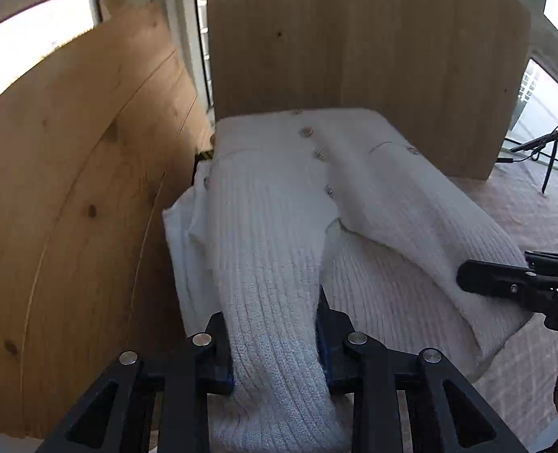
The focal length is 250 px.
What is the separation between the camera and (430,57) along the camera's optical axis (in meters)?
0.25

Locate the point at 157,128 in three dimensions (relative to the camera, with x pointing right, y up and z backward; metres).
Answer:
(-0.139, 0.112, -0.246)

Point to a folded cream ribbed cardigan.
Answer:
(284, 210)

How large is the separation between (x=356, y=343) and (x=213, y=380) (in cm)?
4.7

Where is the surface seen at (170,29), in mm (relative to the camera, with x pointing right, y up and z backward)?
(-158, 286, -252)

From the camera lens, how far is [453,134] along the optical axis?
13.19 inches

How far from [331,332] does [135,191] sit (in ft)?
0.68

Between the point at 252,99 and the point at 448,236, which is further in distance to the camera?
the point at 252,99

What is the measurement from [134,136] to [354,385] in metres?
0.26

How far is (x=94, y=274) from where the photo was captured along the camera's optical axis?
0.14 metres

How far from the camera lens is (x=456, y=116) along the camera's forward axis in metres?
0.31

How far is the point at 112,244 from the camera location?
0.545 feet

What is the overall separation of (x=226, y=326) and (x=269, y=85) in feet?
1.00

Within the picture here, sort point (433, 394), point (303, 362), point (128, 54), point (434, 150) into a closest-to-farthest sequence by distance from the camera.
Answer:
point (433, 394) < point (303, 362) < point (128, 54) < point (434, 150)

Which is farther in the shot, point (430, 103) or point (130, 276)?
point (430, 103)

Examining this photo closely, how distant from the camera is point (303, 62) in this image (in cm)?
27.0

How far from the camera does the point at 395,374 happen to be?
61 mm

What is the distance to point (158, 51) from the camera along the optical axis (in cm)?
23.2
